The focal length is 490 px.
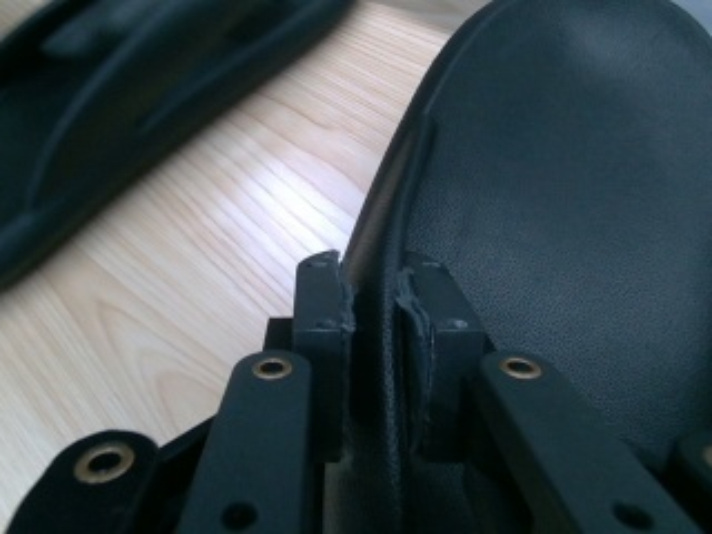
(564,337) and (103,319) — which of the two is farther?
(103,319)

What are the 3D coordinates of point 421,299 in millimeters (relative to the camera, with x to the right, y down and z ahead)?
(11, 6, 84)

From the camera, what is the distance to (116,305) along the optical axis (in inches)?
7.92

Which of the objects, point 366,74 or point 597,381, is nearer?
point 597,381

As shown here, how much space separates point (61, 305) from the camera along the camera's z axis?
20.5cm

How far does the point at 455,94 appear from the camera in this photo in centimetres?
15.0

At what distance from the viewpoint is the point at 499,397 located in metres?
0.065

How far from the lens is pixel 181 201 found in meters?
0.221

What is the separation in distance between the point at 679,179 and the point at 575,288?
0.176ft

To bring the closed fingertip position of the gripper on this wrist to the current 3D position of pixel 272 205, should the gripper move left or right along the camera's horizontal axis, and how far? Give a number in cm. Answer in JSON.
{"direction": "left", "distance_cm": 3.9}

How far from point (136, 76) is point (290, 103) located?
0.240 feet

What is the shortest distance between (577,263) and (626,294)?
0.014 m

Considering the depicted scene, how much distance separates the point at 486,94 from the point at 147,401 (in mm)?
162

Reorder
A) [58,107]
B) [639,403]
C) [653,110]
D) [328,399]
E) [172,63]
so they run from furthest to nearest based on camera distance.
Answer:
1. [58,107]
2. [172,63]
3. [653,110]
4. [639,403]
5. [328,399]

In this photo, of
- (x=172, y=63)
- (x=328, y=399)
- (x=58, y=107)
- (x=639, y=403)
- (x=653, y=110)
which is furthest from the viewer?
(x=58, y=107)

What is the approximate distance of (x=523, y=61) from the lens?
15.8 centimetres

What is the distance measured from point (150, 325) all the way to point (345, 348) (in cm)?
14.4

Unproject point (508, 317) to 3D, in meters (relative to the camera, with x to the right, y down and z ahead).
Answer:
(0.039, 0.013, 0.126)

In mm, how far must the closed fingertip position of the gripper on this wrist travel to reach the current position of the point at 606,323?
63

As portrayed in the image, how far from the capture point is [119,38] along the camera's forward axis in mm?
233

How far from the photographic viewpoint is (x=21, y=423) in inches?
7.24

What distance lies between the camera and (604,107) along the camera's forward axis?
6.18 inches

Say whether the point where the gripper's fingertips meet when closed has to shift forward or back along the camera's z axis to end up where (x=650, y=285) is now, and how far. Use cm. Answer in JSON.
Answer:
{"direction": "forward", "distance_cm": 1.9}

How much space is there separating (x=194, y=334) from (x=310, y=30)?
0.158 m

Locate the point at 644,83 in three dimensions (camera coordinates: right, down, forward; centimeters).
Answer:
(9.5, -6.1, 16.4)

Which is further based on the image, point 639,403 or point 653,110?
point 653,110

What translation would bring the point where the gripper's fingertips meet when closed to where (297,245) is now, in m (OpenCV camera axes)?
(-0.027, -0.015, 0.090)
